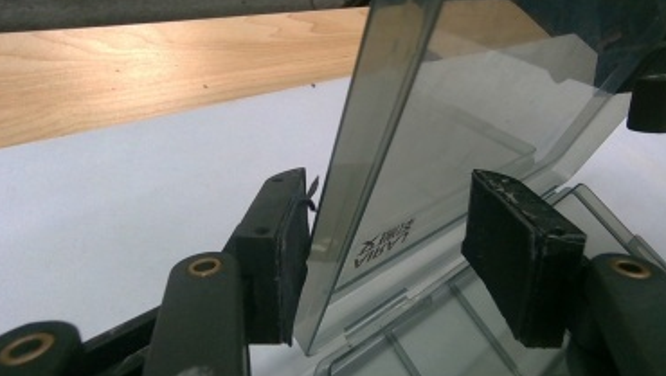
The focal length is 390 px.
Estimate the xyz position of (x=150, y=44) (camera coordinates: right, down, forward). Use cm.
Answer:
(-12.2, -9.6, 26.6)

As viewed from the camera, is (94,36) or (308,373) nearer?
(308,373)

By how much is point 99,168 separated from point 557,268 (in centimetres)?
18.9

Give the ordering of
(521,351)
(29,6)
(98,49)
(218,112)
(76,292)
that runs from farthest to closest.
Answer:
(29,6) → (98,49) → (218,112) → (521,351) → (76,292)

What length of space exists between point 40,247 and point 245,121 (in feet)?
0.373

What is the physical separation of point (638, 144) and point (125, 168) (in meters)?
0.426

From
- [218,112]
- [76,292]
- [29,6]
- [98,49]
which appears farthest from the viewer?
[29,6]

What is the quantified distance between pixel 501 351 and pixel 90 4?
148.0 cm

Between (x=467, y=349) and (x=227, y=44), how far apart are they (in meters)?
0.256

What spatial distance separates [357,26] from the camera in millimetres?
361

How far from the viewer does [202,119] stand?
0.714 ft

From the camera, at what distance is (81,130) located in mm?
215

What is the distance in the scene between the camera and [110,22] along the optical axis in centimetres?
121.2

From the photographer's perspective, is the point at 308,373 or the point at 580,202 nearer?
the point at 308,373

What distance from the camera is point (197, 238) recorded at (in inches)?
7.03

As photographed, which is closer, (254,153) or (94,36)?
(254,153)

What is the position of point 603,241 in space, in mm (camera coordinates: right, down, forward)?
(161, 32, 223)

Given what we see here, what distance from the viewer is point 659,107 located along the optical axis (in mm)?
160

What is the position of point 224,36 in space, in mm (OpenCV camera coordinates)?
(-81, -112, 294)

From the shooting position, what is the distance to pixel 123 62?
0.250 metres

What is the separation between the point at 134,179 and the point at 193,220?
3.5 cm

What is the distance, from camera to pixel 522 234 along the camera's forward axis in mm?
70

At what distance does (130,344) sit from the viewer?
0.066 meters
